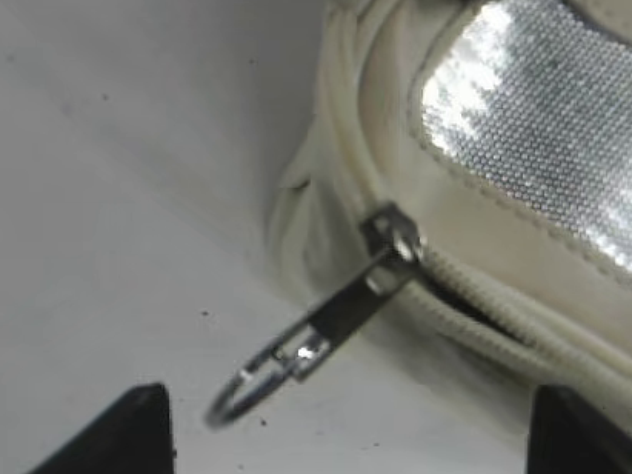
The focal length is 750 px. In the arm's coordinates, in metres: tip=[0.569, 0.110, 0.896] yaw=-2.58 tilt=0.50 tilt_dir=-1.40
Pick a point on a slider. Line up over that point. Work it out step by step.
Slider: pixel (389, 239)
Going straight down, the gripper lands at: (257, 367)
Gap right in the picture ~ 0.005 m
Gap up in the picture ~ 0.031 m
Picture right, in the arm's axes = (cos(yaw), sin(yaw)) = (cos(-2.58), sin(-2.58)) = (-0.846, -0.533)
Picture up, in the arm's axes = (-sin(yaw), cos(yaw)) = (0.533, -0.846)
Move = gap right * picture right + gap up * picture up = 0.005 * (-0.846, -0.533) + 0.031 * (0.533, -0.846) = (0.012, -0.029) m
Target = tip + move = (0.569, 0.110) + (0.012, -0.029) = (0.581, 0.081) m
Length of the move = sqrt(0.012**2 + (-0.029)**2) = 0.031 m
Lined up before the move (within 0.02 m)? 0.031 >= 0.02, so no
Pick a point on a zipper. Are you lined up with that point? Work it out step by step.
Zipper: pixel (500, 325)
Going straight down, the gripper lands at: (257, 367)
Gap right in the picture ~ 0.025 m
Gap up in the picture ~ 0.017 m
Picture right, in the arm's axes = (cos(yaw), sin(yaw)) = (cos(-2.58), sin(-2.58)) = (-0.846, -0.533)
Picture up, in the arm's axes = (-sin(yaw), cos(yaw)) = (0.533, -0.846)
Move = gap right * picture right + gap up * picture up = 0.025 * (-0.846, -0.533) + 0.017 * (0.533, -0.846) = (-0.012, -0.028) m
Target = tip + move = (0.569, 0.110) + (-0.012, -0.028) = (0.557, 0.082) m
Length of the move = sqrt((-0.012)**2 + (-0.028)**2) = 0.030 m
Lined up (within 0.02 m)? 0.030 >= 0.02, so no
